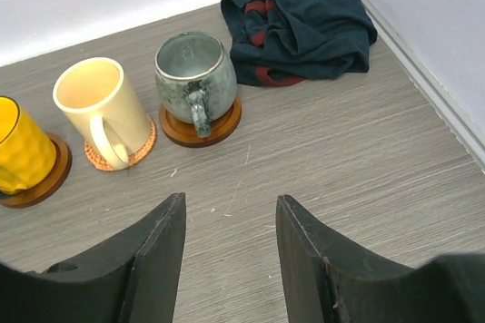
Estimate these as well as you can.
Question: What left-right shift would put the TCP in line with the brown coaster located at (x=182, y=132)? Give it in centimeters. No need to be exact. Spell it out.
Answer: Six centimetres to the left

Question: Do you know how far the fingertips are from the orange-yellow cup? Give it in centimeters. No need to be exact. Spell it out.
Answer: Thirty-four centimetres

Question: What distance is the brown coaster located at (x=182, y=132) from the camera at? Give it in centimeters. No need to be exact. Spell it out.
Answer: Forty-five centimetres

